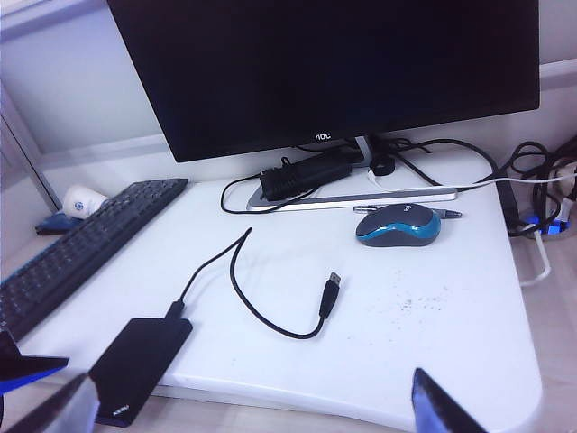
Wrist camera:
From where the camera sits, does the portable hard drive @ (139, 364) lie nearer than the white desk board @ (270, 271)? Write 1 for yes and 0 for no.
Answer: 1
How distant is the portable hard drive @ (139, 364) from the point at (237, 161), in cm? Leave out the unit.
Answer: 45.7
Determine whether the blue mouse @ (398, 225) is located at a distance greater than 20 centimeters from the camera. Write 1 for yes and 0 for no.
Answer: 1
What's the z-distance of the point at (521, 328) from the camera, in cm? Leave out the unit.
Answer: 33.7
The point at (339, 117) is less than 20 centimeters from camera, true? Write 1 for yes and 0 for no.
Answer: 0
